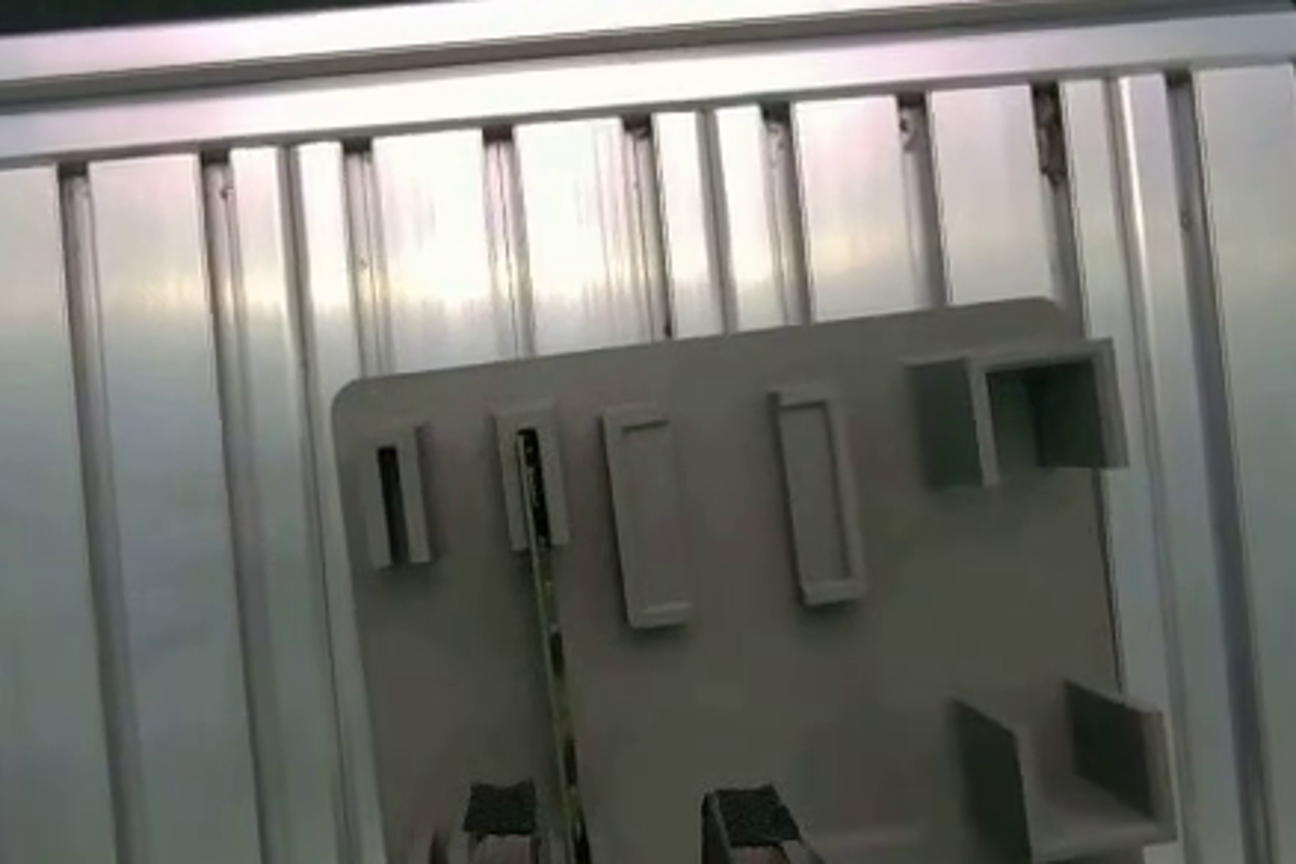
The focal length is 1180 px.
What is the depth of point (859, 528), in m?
0.315
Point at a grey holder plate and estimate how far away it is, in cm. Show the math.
Position in the image: (800, 602)
Opposite edges: (378, 750), (1115, 653)
Span in the image = √((1115 − 378)² + (750 − 653)²) = 743 px
Physical span ≈ 20.6 cm
Distance = focal length × physical span ÷ span in the image = 1180 × 20.6 ÷ 743 = 32.7 cm
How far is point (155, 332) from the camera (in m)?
0.327
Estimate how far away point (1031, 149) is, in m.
0.337
